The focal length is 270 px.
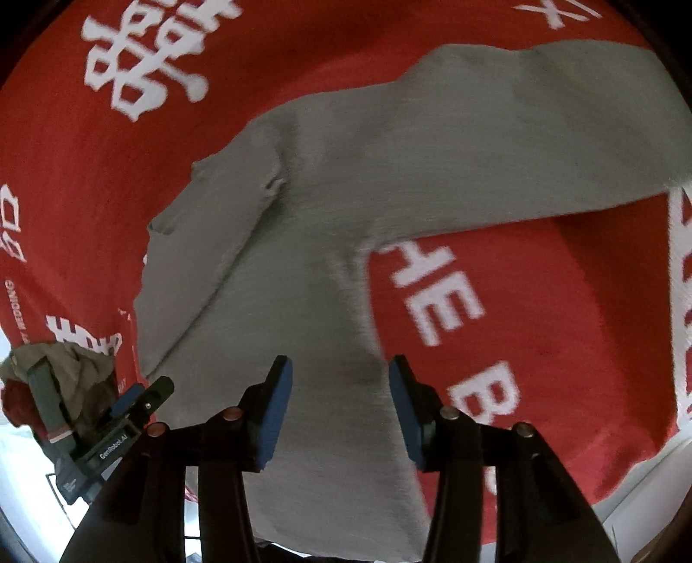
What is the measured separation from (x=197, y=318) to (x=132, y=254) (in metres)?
0.274

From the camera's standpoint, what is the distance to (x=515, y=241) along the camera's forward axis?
0.380 ft

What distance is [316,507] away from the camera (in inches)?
6.33

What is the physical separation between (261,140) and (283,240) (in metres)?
0.101

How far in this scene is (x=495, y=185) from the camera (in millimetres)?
116

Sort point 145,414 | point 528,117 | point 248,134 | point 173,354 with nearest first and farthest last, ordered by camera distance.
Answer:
point 528,117 < point 145,414 < point 248,134 < point 173,354

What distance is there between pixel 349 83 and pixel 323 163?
9.1 centimetres

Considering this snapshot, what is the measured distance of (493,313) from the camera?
4.66 inches

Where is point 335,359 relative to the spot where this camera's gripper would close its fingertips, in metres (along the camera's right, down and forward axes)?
(-0.004, 0.001, 0.027)

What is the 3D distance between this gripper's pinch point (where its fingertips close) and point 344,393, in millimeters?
32

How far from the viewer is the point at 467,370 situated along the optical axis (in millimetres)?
122

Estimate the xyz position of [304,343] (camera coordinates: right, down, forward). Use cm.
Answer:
(-2.3, 3.0, 16.6)

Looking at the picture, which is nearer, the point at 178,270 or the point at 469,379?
the point at 469,379

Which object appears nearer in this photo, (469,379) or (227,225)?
(469,379)

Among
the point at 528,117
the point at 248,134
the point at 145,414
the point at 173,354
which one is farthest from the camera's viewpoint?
the point at 173,354

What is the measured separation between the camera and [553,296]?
0.347ft

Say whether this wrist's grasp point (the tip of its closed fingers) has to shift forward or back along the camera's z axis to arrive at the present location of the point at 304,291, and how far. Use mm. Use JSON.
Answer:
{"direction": "forward", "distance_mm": 38}

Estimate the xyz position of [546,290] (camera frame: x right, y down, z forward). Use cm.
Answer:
(10.6, -0.3, 10.8)

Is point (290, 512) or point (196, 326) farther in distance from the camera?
point (196, 326)

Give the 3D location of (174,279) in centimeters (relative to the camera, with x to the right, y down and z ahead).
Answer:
(-19.7, -1.9, 27.4)

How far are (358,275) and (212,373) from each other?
0.520 feet

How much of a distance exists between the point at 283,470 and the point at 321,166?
8.88 inches

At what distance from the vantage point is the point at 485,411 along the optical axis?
11.5 centimetres

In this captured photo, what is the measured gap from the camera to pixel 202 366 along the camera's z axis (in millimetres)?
221

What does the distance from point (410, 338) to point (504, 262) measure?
65 mm

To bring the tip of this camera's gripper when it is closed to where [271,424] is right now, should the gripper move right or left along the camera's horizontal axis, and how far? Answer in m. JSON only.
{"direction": "left", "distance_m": 0.026}

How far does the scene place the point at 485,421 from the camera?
0.115 metres
